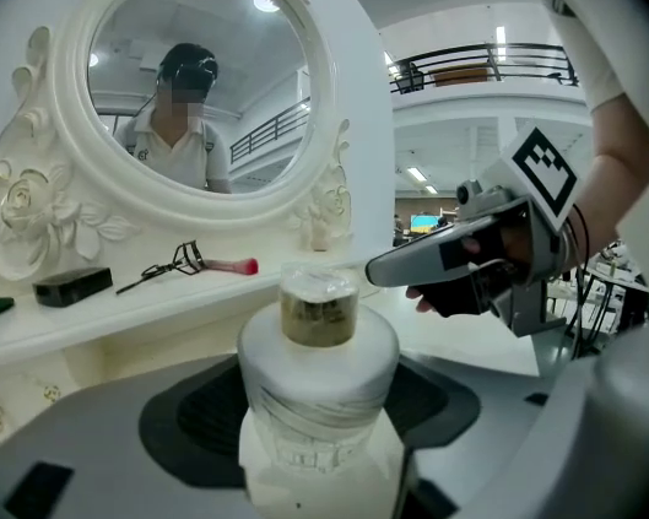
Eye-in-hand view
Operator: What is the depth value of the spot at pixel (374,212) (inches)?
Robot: The spot at pixel (374,212) sits 25.2 inches from the camera.
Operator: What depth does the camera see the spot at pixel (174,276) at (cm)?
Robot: From the viewpoint of this photo, the spot at pixel (174,276) is 15.4 centimeters away.
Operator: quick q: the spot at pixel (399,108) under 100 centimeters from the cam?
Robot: Nope.
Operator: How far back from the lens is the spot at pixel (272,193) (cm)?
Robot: The z-distance from the camera to the spot at pixel (272,193) is 28.6 centimeters.
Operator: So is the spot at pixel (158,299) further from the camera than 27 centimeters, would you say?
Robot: Nope.
